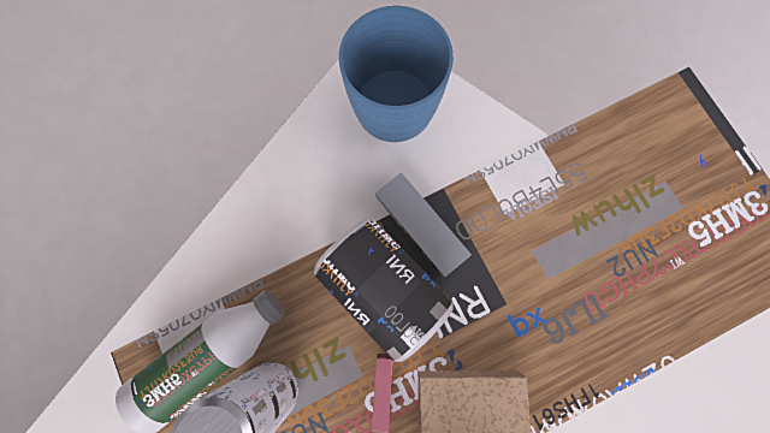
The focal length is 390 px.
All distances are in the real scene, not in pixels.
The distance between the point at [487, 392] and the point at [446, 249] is 131 millimeters.
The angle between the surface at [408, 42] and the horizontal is 86 deg.
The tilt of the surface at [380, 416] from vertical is 90 deg.
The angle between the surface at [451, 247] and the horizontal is 0 deg.
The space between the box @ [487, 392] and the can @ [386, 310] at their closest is 24 millimeters.
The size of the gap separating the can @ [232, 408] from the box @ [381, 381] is 71 millimeters.
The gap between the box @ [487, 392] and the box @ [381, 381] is 25 millimeters.
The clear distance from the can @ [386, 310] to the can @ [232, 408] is 80 millimeters.
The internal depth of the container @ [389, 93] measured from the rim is 89 millimeters.
